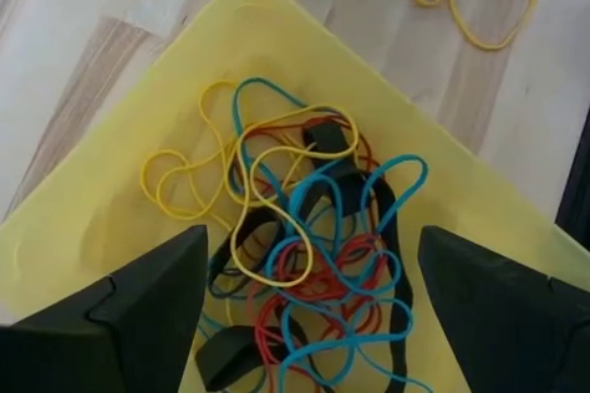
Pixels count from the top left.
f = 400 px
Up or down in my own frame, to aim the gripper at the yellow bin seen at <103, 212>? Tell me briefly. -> You'd move down.
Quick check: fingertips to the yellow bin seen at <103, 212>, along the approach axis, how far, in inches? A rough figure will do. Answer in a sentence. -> The approach depth from the fingertips to the yellow bin seen at <103, 212> is about 5 in.
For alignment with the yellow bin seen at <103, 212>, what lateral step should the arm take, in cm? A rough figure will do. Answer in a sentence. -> Relative to the jaws, the side-to-side position of the yellow bin seen at <103, 212> is 11 cm to the left.
